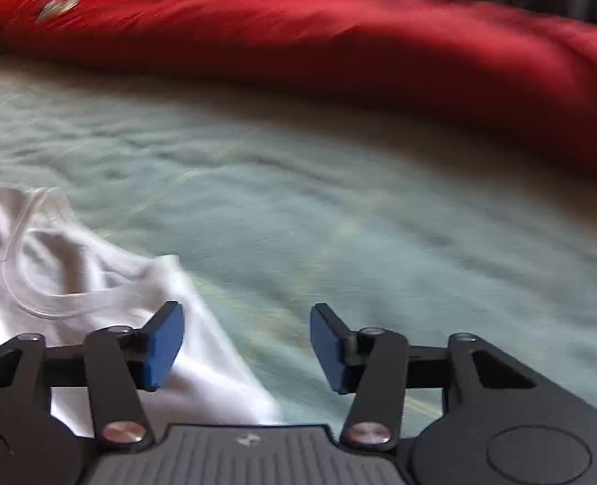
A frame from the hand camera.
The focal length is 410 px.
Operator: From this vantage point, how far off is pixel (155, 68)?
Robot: Approximately 60.3 cm.
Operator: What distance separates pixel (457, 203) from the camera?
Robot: About 35.2 cm.
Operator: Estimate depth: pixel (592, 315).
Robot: The camera is 25.6 cm from pixel (592, 315).
